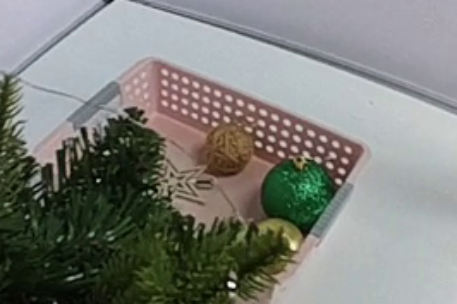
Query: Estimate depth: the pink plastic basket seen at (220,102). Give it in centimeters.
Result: 67 centimeters, roughly.
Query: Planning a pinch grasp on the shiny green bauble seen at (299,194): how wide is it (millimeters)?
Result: My estimate is 69 millimeters.
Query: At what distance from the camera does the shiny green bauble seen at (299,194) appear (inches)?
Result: Approximately 23 inches.
